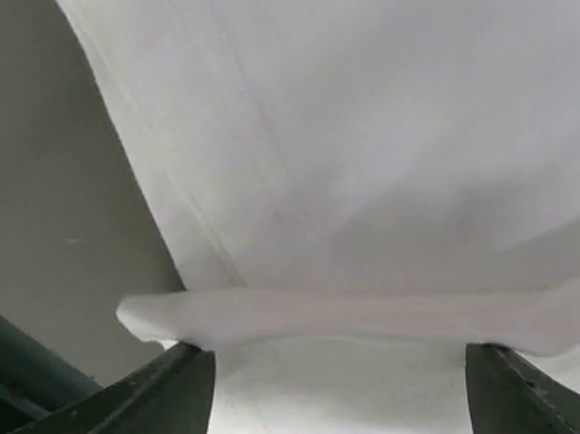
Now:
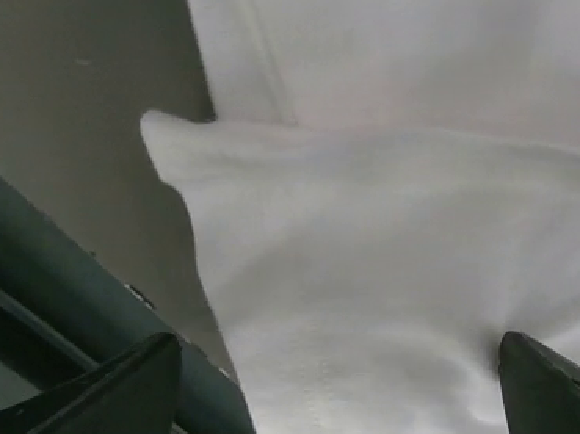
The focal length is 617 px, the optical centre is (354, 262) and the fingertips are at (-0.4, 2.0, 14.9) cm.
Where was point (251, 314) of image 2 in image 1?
[231, 429]
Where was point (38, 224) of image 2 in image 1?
[49, 352]
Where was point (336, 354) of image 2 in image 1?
out of view
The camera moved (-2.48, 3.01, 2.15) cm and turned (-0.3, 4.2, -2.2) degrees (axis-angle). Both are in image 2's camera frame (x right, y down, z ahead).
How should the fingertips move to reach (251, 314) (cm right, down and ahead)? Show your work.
In image 1: (231, 429)
Lens distortion: small
Without the rotation = (231, 429) rotated by (0.3, -4.2, 2.2) degrees = (177, 423)
Disparity in y = 423 - 314 = 109 px
Pixels from centre = 423 - 262 = 161 px
Depth = (focal length · move down - pixels from centre · move ahead) / disparity = (617 · 3.01 - 161 · 2.15) / 109 = (1857.17 - 346.15) / 109 = 1511.02 / 109 = 13.9 cm
Right of the camera = (x - centre x) · depth / focal length = (251 - 354) · 13.9 / 617 = -2.3 cm
Down from the camera = (y - centre y) · depth / focal length = (314 - 262) · 13.9 / 617 = 1.2 cm
From the fingertips = (right, down, depth) - fingertips = (-2.3, 1.2, 13.9) - (-0.4, 2.0, 14.9) = (-1.9, -0.8, -1.0) cm
Between the fingers? maybe
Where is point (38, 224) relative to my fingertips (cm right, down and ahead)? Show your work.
In image 1: (49, 352)
Lens distortion: small
Without the rotation = (49, 352) rotated by (0.3, -4.2, 2.2) degrees = (-13, 339)
Disparity in y = 339 - 224 = 115 px
Pixels from centre = 339 - 262 = 77 px
Depth = (focal length · move down - pixels from centre · move ahead) / disparity = (617 · 3.01 - 77 · 2.15) / 115 = (1857.17 - 165.55) / 115 = 1691.62 / 115 = 14.7 cm
Right of the camera = (x - centre x) · depth / focal length = (38 - 354) · 14.7 / 617 = -7.5 cm
Down from the camera = (y - centre y) · depth / focal length = (224 - 262) · 14.7 / 617 = -0.9 cm
From the fingertips = (right, down, depth) - fingertips = (-7.5, -0.9, 14.7) - (-0.4, 2.0, 14.9) = (-7.1, -2.9, -0.2) cm
Between the fingers? no
